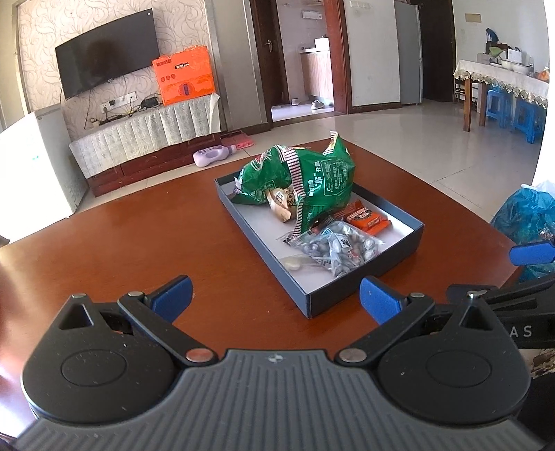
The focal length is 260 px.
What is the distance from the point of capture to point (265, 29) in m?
2.971

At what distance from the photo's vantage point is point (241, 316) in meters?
0.271

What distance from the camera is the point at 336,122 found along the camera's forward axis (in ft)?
8.135

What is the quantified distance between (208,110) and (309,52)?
2221 mm

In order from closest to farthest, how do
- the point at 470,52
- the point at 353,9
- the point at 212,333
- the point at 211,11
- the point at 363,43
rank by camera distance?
the point at 212,333 < the point at 211,11 < the point at 353,9 < the point at 363,43 < the point at 470,52

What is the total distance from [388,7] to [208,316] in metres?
3.543

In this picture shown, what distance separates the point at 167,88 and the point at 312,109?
201.1cm

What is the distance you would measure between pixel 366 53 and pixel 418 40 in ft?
3.559

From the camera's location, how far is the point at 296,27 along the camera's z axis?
3078 mm

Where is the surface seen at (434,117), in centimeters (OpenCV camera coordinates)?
(182.7, -116.1, 250.6)

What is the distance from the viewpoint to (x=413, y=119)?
96.93 inches

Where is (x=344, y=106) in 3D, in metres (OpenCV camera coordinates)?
(0.737, -1.249, 2.706)

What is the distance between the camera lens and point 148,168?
1797 mm

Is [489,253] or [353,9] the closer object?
[489,253]

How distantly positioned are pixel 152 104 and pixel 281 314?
2148 mm

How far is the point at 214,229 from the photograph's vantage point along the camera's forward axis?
40.3 cm

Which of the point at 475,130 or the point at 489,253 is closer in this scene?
the point at 489,253

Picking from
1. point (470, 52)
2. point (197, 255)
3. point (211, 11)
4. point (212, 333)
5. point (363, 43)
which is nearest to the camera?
point (212, 333)

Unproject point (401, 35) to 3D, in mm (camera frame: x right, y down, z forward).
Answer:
(1559, -2314, 2451)

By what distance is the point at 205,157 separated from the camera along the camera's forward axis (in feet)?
5.840

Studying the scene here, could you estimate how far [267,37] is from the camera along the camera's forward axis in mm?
3044

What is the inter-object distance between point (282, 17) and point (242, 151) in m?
2.538

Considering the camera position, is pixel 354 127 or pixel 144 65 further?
pixel 354 127
